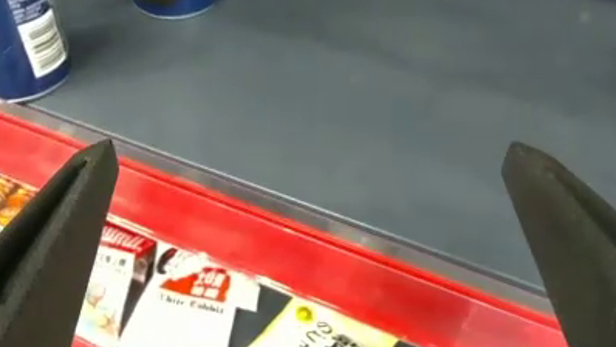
<question>the depth at the grey shelf deck @ (x=396, y=98), in centimetres? A rough figure will do.</question>
<answer>around 31 centimeters</answer>
<question>does point (x=483, y=237) sit closer to the lens than point (x=576, y=68) does
Yes or no?</question>
<answer>yes</answer>
<question>Which of these two is further from the camera: point (x=152, y=109), point (x=318, y=5)?</question>
<answer>point (x=318, y=5)</answer>
<question>Tell me how far into the scene point (x=25, y=106) sits, measured from the camera. Report lengths in centimetres. A rough figure will do.</question>
<answer>around 28 centimeters</answer>
<question>Checking: how far is point (x=463, y=188) from my camera right now, in centimetres? A rough figure will do.</question>
<answer>around 27 centimeters</answer>
